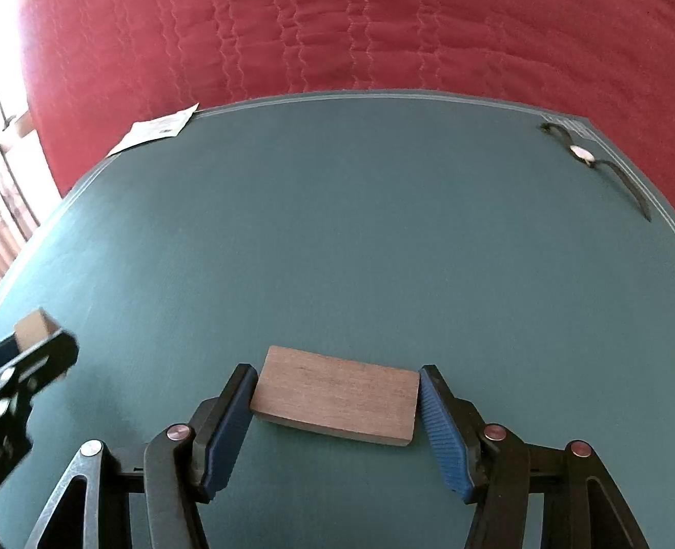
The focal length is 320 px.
Operator: The point seen at column 590, row 159 — depth?
Robot: About 9.5 inches
Operator: Order the surface at column 499, row 288 and the surface at column 306, row 262 by distance to the camera: which is closest?
Robot: The surface at column 499, row 288
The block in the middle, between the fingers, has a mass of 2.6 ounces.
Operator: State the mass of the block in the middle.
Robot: 2.6 ounces
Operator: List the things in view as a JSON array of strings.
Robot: ["gripper fingers", "block held by the gripper", "second block at the left edge", "part of another gripper at the left edge", "piece of paper", "dark cord with a pale oval piece", "quilted fabric", "flat work surface"]
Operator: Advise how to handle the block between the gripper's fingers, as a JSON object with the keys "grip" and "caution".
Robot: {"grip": "Close the finger pads evenly on its two short ends", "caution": "Keep it level and firmly held so it doesn't pivot or slip out"}
Operator: how far is the surface at column 306, row 262 from the point seen at column 590, row 159 in real life
Robot: About 12.4 inches
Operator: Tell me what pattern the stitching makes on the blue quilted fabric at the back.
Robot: The quilted fabric at the back is red, not blue, and its stitching makes wavy lines.
